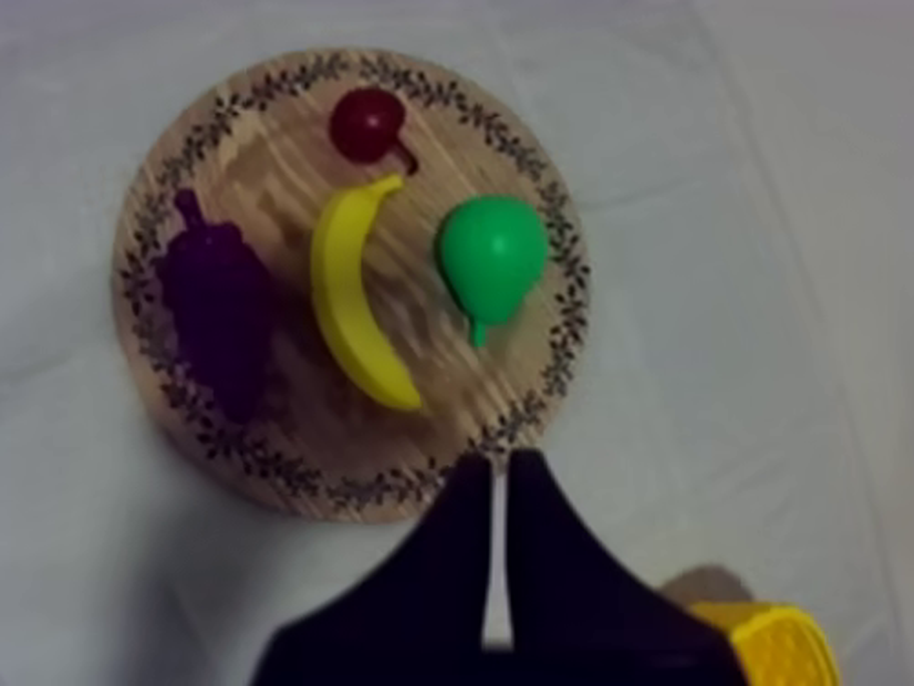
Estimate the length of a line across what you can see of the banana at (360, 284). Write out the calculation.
Actual size ≈ 12.5 cm
Edges: (353, 186), (370, 397)
Apparent size = √((370 - 353)² + (397 - 186)²) = 212 px
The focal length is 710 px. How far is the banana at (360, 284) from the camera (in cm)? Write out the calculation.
Distance = focal length · actual size / apparent size = 710 · 12.5 / 212 = 41.9 cm
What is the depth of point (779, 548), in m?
0.532
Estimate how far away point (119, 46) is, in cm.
37.5
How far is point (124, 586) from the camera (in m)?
0.346
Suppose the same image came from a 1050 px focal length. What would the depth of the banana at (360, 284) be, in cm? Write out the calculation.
Distance = focal length · actual size / apparent size = 1050 · 12.5 / 212 = 61.9 cm
